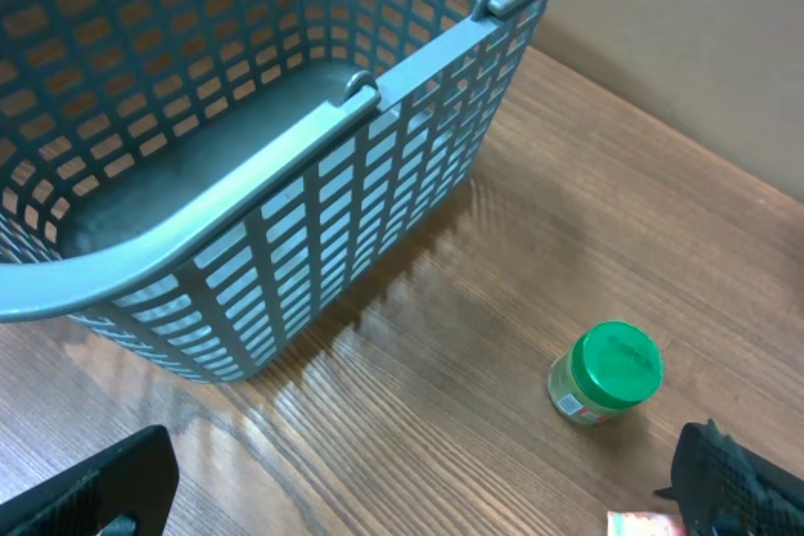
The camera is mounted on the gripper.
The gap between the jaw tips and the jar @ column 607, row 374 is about thirty-one centimetres.
